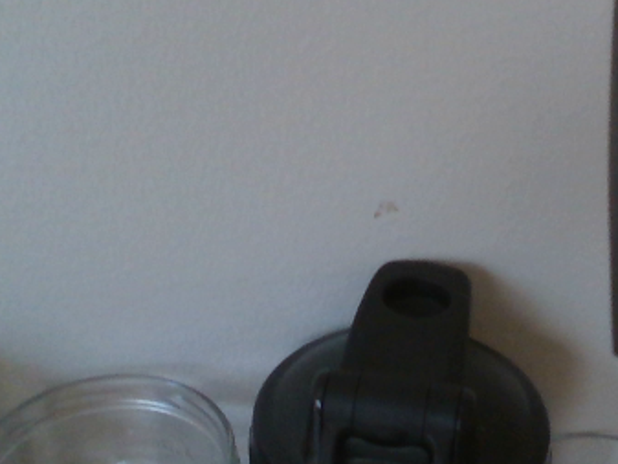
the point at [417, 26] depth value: 35 cm
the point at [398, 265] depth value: 38 cm
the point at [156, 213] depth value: 38 cm
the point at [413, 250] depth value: 38 cm
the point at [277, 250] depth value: 38 cm
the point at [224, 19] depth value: 34 cm
